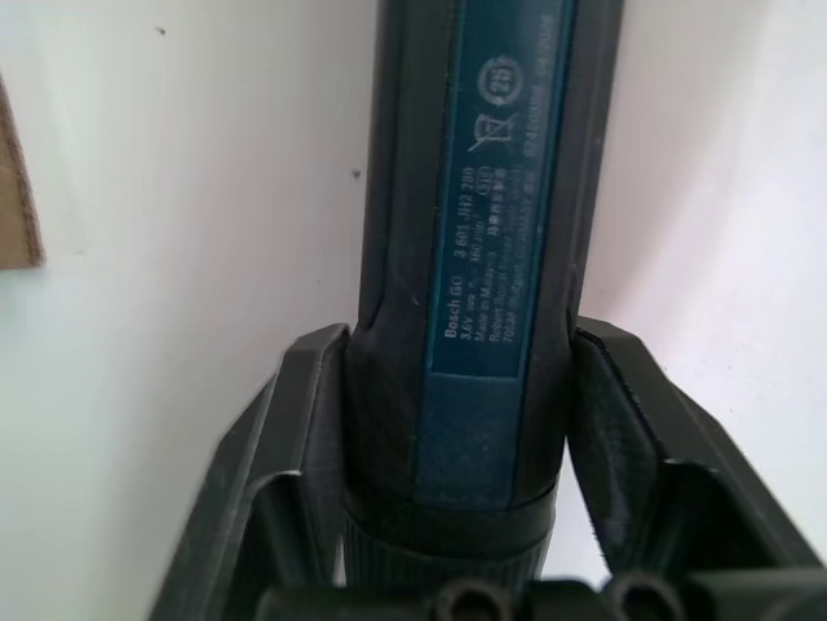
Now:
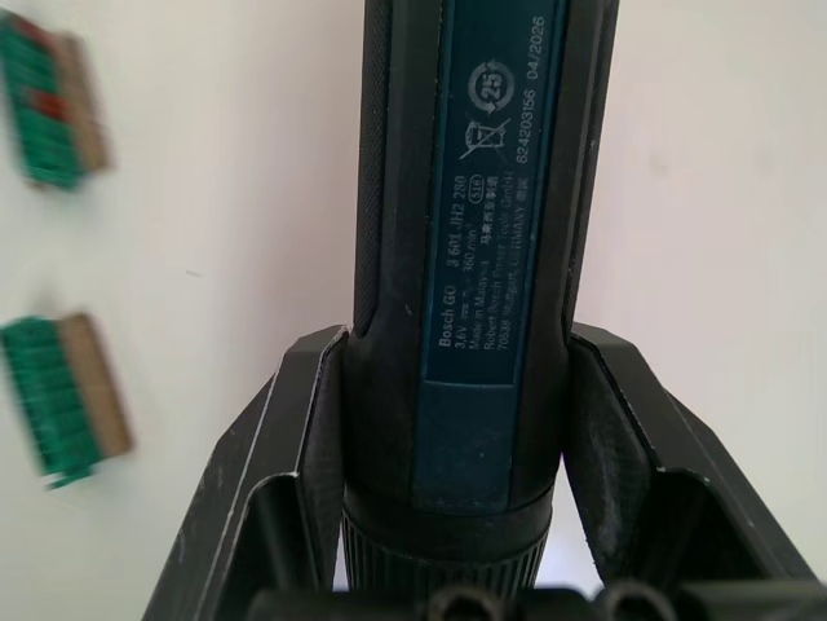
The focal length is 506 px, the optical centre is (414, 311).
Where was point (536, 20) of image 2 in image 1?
on the gripper
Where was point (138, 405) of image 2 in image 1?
[57, 205]
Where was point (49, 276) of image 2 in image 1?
out of view
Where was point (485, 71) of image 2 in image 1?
moved
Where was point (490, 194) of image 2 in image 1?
moved
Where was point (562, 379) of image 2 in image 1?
on the gripper
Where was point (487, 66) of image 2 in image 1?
moved
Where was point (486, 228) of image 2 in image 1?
moved
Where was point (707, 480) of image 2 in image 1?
on the gripper
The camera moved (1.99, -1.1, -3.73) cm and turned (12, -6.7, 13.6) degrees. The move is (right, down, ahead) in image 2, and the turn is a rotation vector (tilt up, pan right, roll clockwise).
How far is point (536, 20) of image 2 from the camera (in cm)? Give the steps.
Same point in image 1: it moves with the camera, so can't triangulate
Estimated depth ~ 6.1 cm
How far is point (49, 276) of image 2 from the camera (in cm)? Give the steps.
Same point in image 1: out of view, so can't triangulate
Estimated depth ~ 15.1 cm
